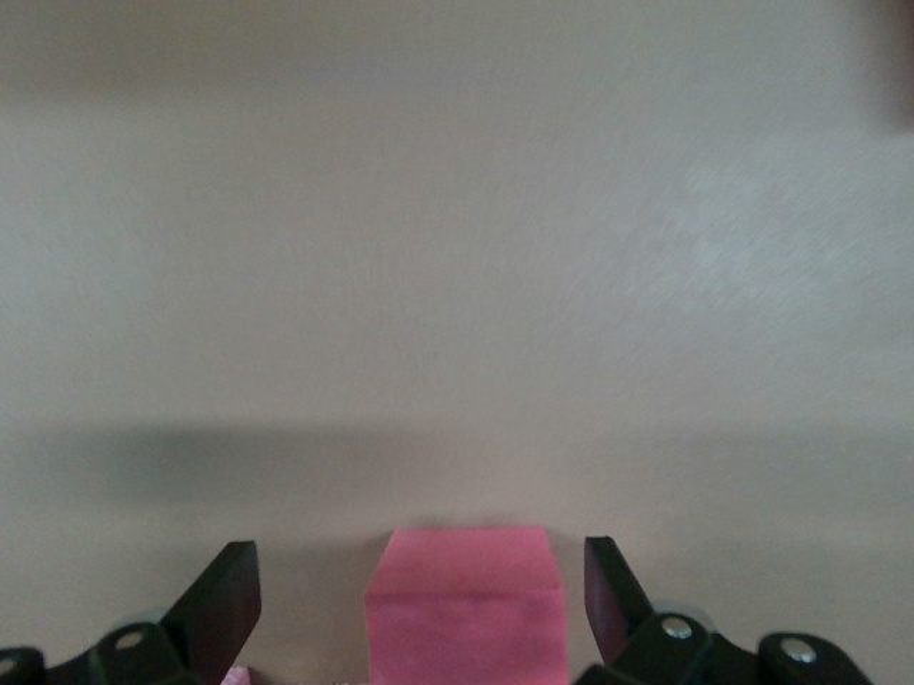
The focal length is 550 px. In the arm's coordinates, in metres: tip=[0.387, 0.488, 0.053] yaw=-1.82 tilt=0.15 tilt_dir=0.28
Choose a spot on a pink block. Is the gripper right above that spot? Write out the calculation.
Pink block: at (464, 605)
Going straight down, the gripper lands at: (443, 496)
Offset right in the image ≈ 0.013 m
Offset up in the image ≈ -0.017 m
Image right, in the arm's axes = (cos(yaw), sin(yaw)) = (cos(-1.82), sin(-1.82)) = (-0.247, -0.969)
Image up, in the arm's axes = (-sin(yaw), cos(yaw)) = (0.969, -0.247)
Move = offset right · image right + offset up · image up = 0.013 · (-0.247, -0.969) + (-0.017) · (0.969, -0.247) = (-0.020, -0.008) m
Target = tip + move = (0.387, 0.488) + (-0.020, -0.008) = (0.367, 0.480) m
Distance to move = √((-0.020)² + (-0.008)²) = 0.022 m
Lined up (within 0.02 m)? 0.022 ≥ 0.02, so no
